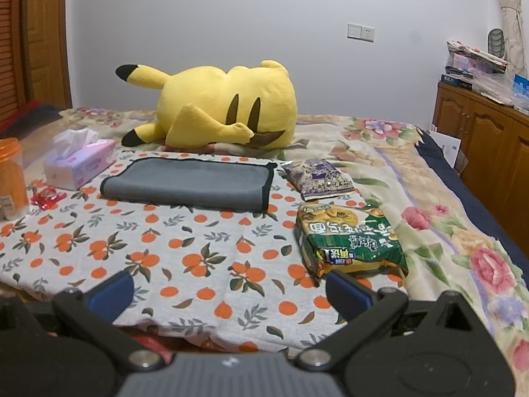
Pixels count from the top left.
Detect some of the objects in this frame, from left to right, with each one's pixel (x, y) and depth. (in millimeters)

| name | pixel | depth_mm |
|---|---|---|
| red candy wrapper | [47, 197] | 476 |
| pink tissue box | [73, 171] | 508 |
| yellow plush toy | [197, 107] | 723 |
| gray folded cloth | [233, 186] | 508 |
| green snack bag | [330, 237] | 357 |
| white light switch | [354, 31] | 1426 |
| white light switch | [367, 34] | 1419 |

